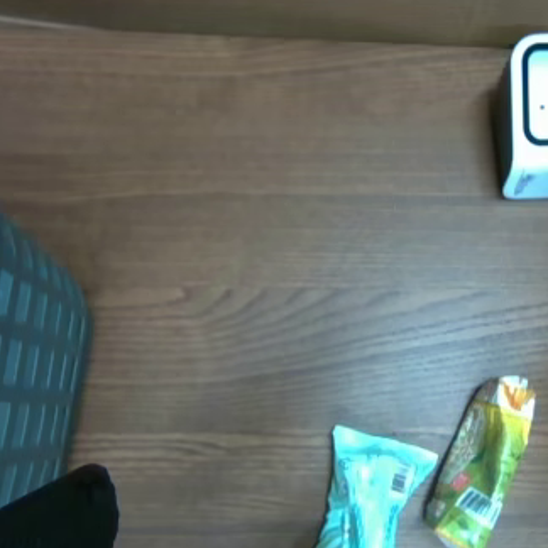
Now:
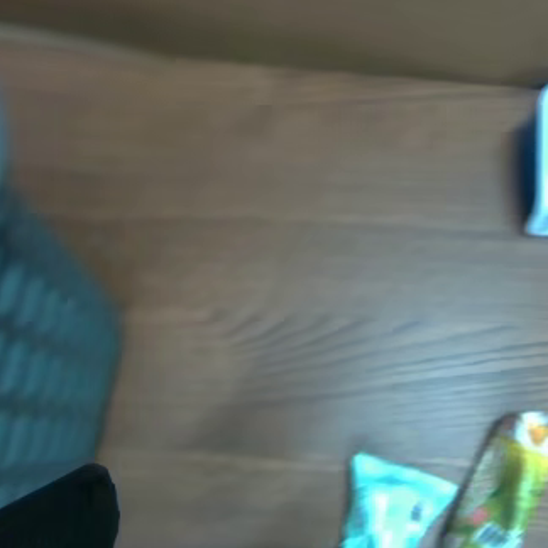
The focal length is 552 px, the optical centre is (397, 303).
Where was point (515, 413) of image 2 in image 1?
[494, 379]
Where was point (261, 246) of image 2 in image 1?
[230, 221]
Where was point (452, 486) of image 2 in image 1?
[434, 454]
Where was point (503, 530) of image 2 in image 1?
[484, 494]
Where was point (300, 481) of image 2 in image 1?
[281, 456]
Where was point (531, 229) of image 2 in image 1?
[507, 192]
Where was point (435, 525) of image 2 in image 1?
[418, 492]
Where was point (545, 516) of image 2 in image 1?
[526, 479]
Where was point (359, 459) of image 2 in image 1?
[340, 431]
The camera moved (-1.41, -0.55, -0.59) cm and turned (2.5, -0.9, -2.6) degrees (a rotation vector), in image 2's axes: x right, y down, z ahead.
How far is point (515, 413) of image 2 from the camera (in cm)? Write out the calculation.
In image 1: (494, 379)
Lens distortion: small
Corrected for the turn = (494, 379) rotated by (-2.5, 0.9, 2.6) degrees = (500, 409)
Shift in x = 500 - 515 = -15 px
Pixels from centre = 500 - 397 = 103 px
Depth = (focal length * move right - pixels from centre * move ahead) / shift = (552 * (-1.41) - 103 * (-0.59)) / (-15) = (-778.32 - (-60.77)) / (-15) = -717.55 / (-15) = 47.8 cm
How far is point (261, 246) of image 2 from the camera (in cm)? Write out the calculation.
In image 1: (230, 221)
Lens distortion: small
Corrected for the turn = (230, 221) rotated by (-2.5, 0.9, 2.6) degrees = (244, 239)
Shift in x = 244 - 261 = -17 px
Pixels from centre = 244 - 397 = -153 px
Depth = (focal length * move right - pixels from centre * move ahead) / shift = (552 * (-1.41) - (-153) * (-0.59)) / (-17) = (-778.32 - 90.27) / (-17) = -868.59 / (-17) = 51.1 cm
